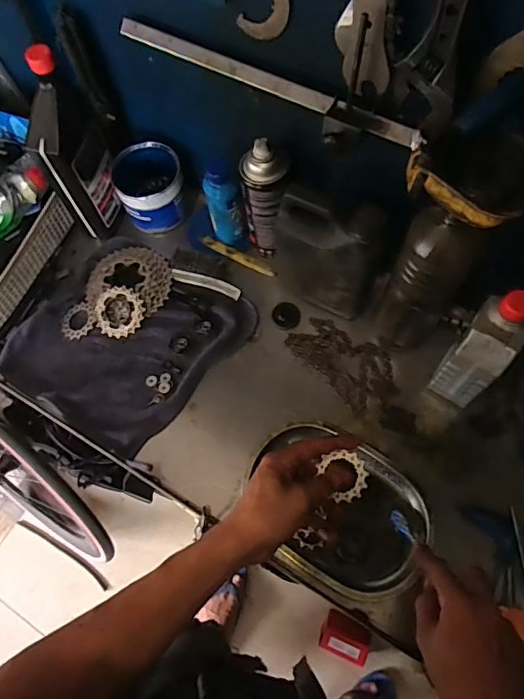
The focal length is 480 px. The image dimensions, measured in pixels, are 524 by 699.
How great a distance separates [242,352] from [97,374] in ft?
0.663

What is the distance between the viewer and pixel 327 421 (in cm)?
61.4

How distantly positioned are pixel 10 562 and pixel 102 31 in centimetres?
136.9

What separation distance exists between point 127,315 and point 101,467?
33.2 cm

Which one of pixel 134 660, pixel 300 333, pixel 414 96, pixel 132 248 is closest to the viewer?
pixel 134 660

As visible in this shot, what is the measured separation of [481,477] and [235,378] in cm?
32.8

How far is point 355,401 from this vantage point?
2.065 ft

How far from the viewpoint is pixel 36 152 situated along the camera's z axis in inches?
23.73

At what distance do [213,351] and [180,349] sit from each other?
0.047 metres

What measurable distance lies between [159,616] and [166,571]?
3.3 centimetres

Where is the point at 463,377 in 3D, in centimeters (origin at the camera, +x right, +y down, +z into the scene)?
(23.3, 3.3, 55.8)

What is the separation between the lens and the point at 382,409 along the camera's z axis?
62.5 centimetres

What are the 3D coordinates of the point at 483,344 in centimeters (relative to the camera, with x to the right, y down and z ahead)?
(23.2, -0.6, 50.7)

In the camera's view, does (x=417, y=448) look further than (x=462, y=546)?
Yes

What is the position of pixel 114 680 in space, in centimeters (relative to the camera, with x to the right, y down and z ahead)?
(-11.1, 25.1, 36.5)

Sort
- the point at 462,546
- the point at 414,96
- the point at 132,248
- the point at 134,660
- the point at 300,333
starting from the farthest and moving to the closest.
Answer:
the point at 132,248 → the point at 300,333 → the point at 462,546 → the point at 414,96 → the point at 134,660

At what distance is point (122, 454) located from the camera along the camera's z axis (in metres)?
0.603

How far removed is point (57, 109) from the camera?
0.594 meters

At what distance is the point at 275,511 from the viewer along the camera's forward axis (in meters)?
0.438

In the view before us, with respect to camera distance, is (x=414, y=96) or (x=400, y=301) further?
(x=400, y=301)

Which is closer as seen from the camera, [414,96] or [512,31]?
[512,31]

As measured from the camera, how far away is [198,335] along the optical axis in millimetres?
678

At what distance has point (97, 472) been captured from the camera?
0.864 m
